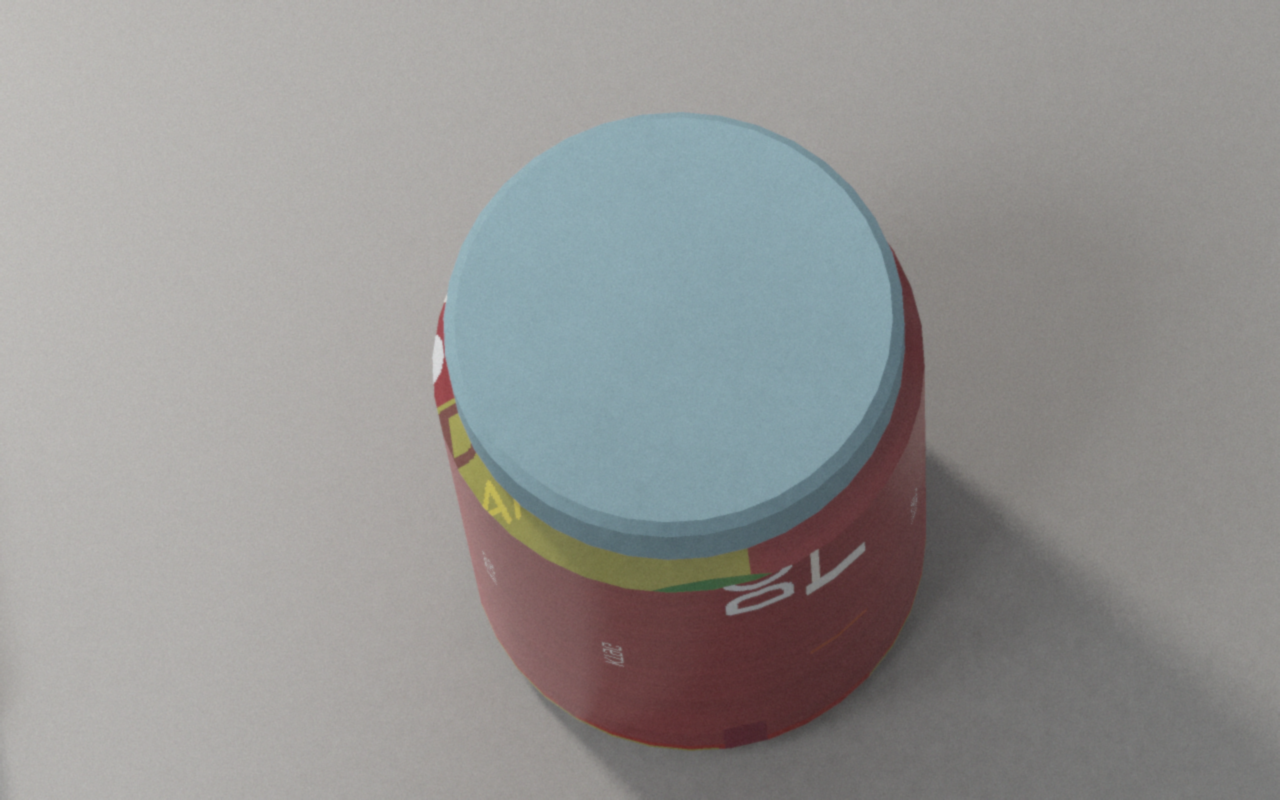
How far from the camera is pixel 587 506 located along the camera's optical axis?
934 mm

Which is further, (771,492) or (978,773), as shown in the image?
(978,773)

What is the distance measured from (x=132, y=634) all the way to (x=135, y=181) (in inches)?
3.75

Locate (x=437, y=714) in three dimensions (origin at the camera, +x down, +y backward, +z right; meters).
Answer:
(0.060, -1.041, -0.038)

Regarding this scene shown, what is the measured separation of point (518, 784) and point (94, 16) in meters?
0.18

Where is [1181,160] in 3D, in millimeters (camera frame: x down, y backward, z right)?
(-47, -1076, 106)

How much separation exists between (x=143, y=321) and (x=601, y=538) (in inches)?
6.56

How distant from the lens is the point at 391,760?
1038mm

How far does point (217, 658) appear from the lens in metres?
1.05

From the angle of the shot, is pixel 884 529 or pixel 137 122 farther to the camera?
pixel 137 122

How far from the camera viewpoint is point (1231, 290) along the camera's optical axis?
106.5cm

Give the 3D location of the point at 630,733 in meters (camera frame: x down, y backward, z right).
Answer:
(0.062, -1.026, -0.002)

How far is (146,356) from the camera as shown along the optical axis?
42.19 inches

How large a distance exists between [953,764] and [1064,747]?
0.02 m

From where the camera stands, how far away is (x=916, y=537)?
101.2 cm

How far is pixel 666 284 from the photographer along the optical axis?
94.9 centimetres

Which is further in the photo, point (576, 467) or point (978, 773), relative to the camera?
point (978, 773)

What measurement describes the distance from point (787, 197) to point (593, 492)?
0.06m

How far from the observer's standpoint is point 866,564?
0.98m

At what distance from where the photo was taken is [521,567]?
0.97 meters

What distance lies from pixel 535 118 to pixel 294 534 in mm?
99
